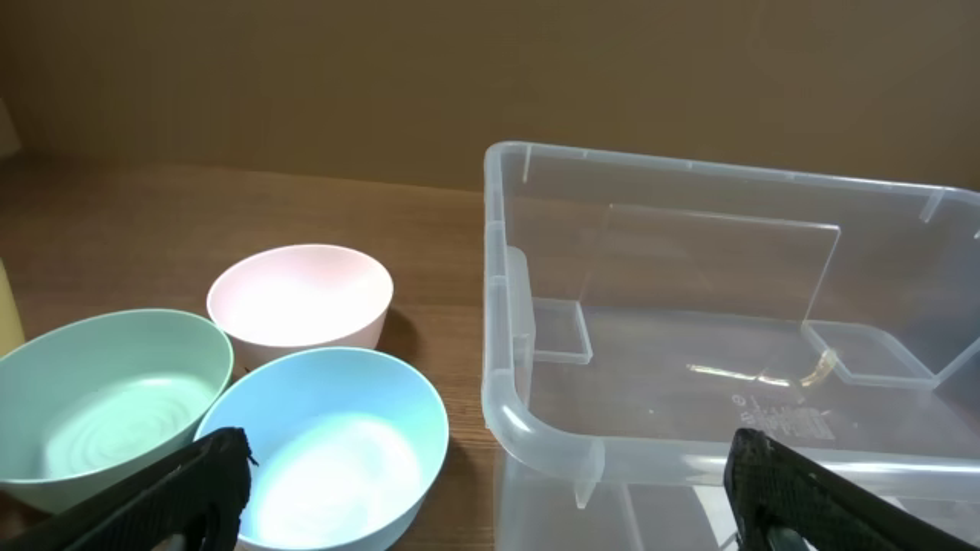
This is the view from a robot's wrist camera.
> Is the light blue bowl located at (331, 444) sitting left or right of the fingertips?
left
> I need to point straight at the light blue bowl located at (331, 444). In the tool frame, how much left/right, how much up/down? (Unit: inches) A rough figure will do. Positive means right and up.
(-4, -6)
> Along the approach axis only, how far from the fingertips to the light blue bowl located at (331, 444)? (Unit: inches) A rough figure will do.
6
